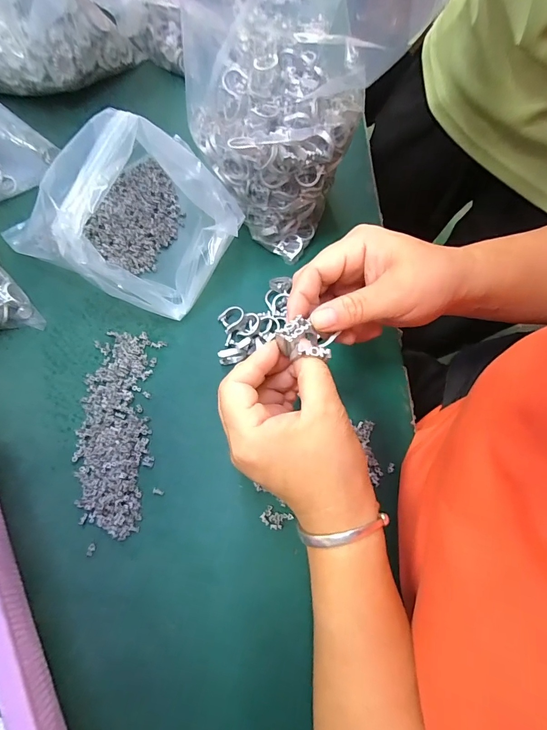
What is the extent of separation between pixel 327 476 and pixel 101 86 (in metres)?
0.56

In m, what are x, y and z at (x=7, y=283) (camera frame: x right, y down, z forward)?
(-0.239, -0.073, 0.329)

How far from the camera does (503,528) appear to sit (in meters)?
0.17

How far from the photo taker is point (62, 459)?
29.7 centimetres

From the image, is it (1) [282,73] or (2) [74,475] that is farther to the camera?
(1) [282,73]

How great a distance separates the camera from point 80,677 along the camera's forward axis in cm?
24.6

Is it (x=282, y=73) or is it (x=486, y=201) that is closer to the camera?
(x=282, y=73)

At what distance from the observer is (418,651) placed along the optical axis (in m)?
0.18

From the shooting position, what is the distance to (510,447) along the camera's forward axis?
18.4 cm

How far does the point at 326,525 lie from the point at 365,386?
168 millimetres

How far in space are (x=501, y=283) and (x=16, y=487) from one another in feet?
1.27

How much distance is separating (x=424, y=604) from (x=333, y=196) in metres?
0.38

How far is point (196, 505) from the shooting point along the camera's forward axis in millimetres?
290

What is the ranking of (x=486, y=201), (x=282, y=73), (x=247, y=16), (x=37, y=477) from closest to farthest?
(x=37, y=477), (x=282, y=73), (x=486, y=201), (x=247, y=16)

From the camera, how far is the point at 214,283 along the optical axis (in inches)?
14.44

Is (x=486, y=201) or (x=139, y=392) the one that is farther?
(x=486, y=201)

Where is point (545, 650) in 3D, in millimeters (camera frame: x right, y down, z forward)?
(100, 105, 131)

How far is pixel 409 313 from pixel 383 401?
123 mm

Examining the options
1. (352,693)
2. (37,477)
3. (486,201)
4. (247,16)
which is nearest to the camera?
(352,693)

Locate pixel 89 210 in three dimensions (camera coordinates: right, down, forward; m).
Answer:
(-0.123, -0.103, 0.245)

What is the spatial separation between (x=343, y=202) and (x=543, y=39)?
0.19 meters

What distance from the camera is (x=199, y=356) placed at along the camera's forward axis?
0.34 metres

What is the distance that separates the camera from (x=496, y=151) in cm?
36.0
